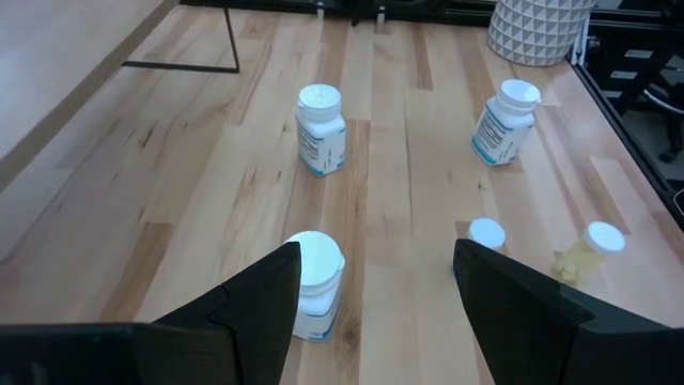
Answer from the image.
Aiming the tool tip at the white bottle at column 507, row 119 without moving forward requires 6.1 in to the right and 0.4 in up.
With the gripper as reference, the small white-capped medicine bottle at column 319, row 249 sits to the left.
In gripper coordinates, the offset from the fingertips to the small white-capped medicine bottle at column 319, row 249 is 1.1 in to the left, 2.0 in down and 3.8 in forward.
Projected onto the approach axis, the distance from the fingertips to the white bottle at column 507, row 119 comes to 10.4 in.
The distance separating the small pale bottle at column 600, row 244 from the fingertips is 9.3 in.
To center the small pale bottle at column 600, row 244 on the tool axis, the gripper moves 7.2 in to the right and 2.6 in down.
